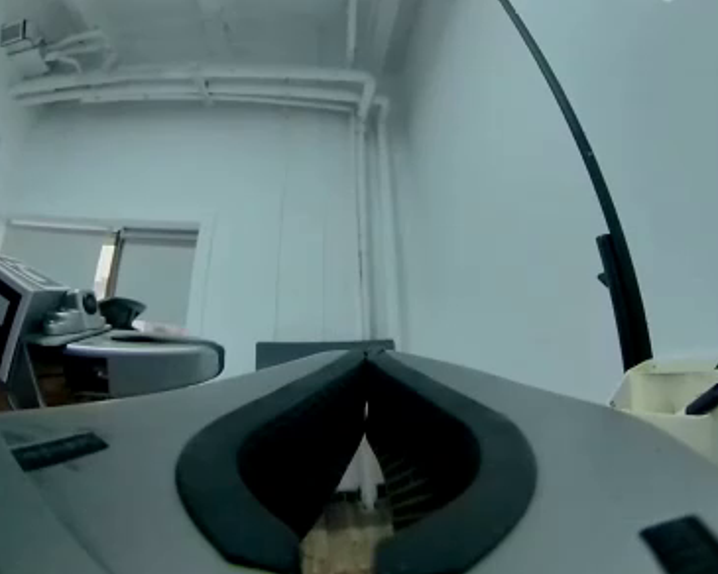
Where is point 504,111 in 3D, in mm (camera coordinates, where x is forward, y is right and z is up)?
(936, 574, 656)

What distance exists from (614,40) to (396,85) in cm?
220.6

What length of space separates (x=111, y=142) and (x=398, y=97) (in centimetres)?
254.4

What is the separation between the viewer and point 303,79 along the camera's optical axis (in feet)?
6.061

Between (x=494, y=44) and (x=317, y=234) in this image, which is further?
(x=317, y=234)

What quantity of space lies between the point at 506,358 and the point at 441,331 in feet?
2.113

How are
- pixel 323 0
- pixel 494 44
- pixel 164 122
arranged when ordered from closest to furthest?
pixel 494 44 → pixel 323 0 → pixel 164 122

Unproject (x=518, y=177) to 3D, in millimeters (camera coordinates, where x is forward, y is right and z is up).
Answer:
(945, 584, 372)

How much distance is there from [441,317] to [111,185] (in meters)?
2.574

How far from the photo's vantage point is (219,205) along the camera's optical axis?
6.197ft

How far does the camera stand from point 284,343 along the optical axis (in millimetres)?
1653

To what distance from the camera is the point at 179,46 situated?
6.136 feet

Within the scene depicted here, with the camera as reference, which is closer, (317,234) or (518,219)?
(518,219)

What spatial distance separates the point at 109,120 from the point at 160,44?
33.05 inches

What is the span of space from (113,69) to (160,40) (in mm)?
514

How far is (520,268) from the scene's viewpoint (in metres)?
1.011

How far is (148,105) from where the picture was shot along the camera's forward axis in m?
1.944

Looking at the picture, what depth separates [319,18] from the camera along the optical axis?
1.775m

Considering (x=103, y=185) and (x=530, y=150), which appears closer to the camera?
(x=530, y=150)

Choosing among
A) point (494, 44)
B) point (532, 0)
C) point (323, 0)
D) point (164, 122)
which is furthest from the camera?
point (164, 122)

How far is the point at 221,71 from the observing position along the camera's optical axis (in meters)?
1.617

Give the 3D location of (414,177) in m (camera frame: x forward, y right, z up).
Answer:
(2.064, 0.409, 0.793)

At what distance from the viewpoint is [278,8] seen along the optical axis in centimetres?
165.8
